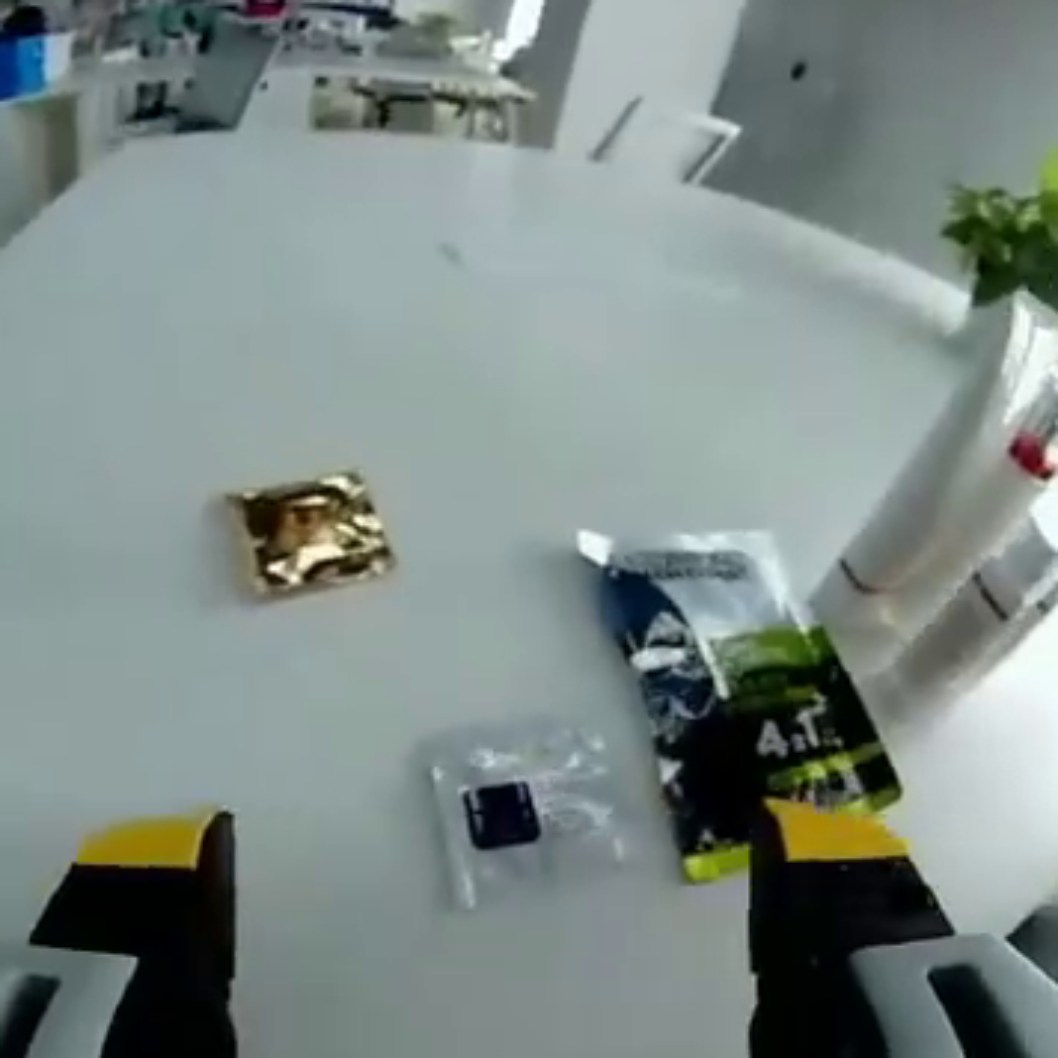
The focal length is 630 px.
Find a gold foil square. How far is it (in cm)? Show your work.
Position in the image: (313, 530)
Endpoints: (248, 547), (382, 520)
Span in the image = √((382 - 248)² + (547 - 520)²) = 137 px
True span ≈ 6.0 cm
Depth = focal length · true span / span in the image = 630 · 6.0 / 137 = 27.6 cm
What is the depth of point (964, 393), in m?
0.184
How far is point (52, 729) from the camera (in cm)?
18.1
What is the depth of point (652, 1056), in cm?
14.2
